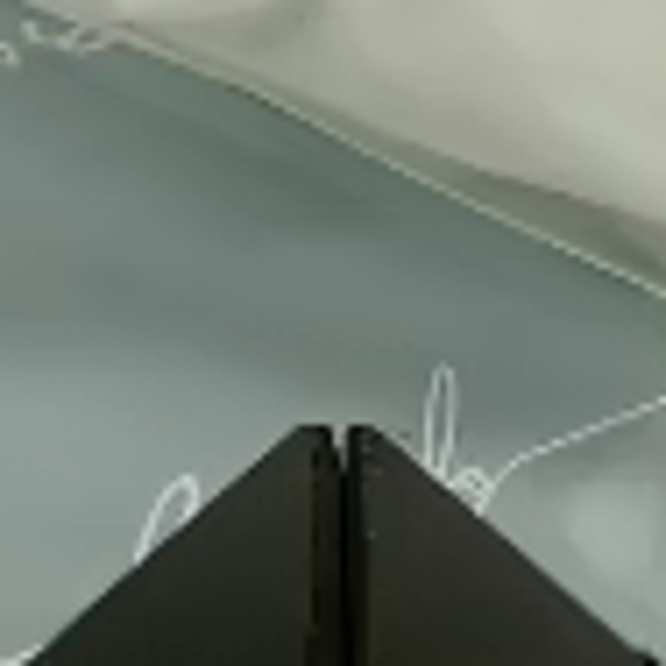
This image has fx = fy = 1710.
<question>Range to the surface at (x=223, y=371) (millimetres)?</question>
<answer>It's 348mm away.</answer>
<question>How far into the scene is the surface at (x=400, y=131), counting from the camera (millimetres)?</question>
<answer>366mm from the camera.</answer>
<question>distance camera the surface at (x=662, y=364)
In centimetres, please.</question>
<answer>Looks like 40.1cm.</answer>
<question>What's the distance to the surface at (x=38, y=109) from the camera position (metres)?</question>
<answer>Somewhere near 0.327m.</answer>
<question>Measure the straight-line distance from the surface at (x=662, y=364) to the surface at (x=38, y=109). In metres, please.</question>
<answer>Close to 0.161m.</answer>
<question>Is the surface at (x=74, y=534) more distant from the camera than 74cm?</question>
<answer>No.</answer>
